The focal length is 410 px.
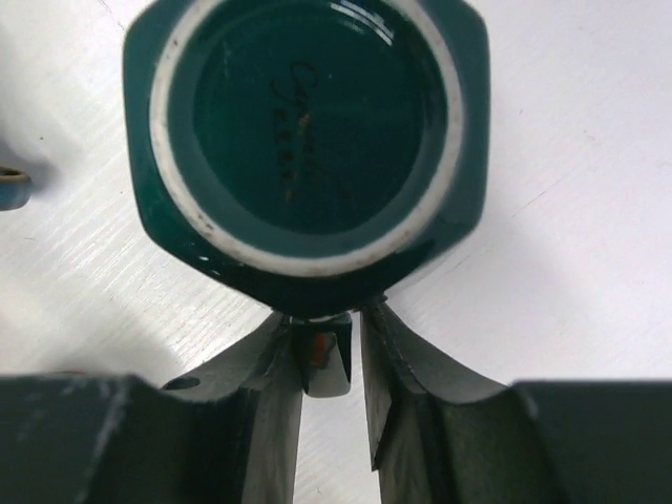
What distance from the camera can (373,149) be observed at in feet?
0.275

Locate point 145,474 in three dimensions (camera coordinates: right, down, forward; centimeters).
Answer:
(-1.7, 1.9, 3.6)

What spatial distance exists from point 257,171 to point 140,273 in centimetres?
12.3

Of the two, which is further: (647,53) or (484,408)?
(647,53)

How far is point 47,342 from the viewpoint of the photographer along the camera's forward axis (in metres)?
0.186

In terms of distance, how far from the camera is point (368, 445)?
0.192 m

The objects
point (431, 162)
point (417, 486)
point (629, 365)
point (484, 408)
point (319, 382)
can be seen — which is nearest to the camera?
point (484, 408)

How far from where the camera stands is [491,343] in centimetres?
18.4

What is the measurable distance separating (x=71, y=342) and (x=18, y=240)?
0.166 feet

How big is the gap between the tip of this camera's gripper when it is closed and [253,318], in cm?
5.0

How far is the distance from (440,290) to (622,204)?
0.086 metres

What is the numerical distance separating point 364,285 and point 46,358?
0.577 ft

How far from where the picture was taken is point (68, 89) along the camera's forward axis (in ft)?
0.554

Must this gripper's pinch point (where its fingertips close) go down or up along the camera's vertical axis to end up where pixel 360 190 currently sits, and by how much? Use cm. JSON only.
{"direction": "up", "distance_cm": 3.1}

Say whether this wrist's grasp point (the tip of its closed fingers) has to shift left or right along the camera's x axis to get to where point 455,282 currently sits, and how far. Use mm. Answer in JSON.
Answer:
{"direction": "right", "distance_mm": 53}

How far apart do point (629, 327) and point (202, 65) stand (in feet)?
0.659

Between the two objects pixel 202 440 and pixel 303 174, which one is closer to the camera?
pixel 202 440

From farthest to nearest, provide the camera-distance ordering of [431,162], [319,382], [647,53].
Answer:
[647,53] > [319,382] > [431,162]

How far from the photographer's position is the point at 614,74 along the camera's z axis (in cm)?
16.6

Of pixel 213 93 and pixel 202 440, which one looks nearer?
pixel 202 440

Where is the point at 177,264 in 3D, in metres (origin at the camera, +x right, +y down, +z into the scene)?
(-0.070, 0.003, 0.180)

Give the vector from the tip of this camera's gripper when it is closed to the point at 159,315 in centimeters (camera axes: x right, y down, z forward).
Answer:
(-7.9, 0.9, 3.4)

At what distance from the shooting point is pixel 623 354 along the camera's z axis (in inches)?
7.27

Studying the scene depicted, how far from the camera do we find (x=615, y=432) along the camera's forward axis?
0.101 ft

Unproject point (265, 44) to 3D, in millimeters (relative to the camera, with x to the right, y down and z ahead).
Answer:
(-14, -42, 80)

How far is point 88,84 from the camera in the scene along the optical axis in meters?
0.168
